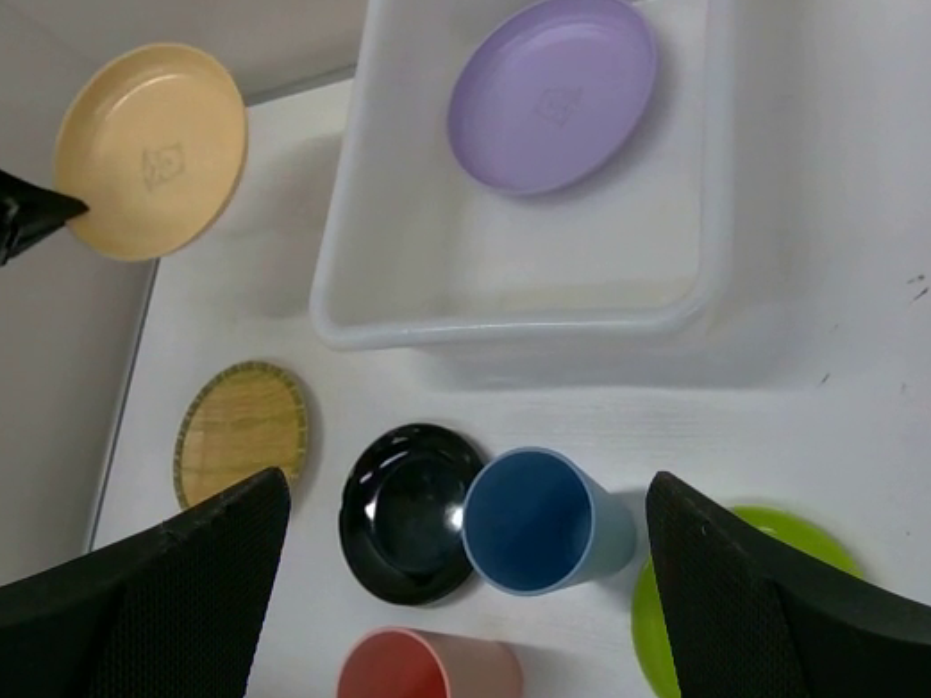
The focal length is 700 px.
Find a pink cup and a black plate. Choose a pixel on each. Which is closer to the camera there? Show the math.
Pink cup: pixel (419, 693), depth ≈ 49.0 cm
Black plate: pixel (402, 497), depth ≈ 59.8 cm
Depths: 49.0 < 59.8
Closer: pink cup
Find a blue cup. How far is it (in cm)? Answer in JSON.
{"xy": [542, 525], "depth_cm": 49.6}
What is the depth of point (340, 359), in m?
0.681
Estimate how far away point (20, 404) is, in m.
0.777
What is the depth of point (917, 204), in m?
0.475
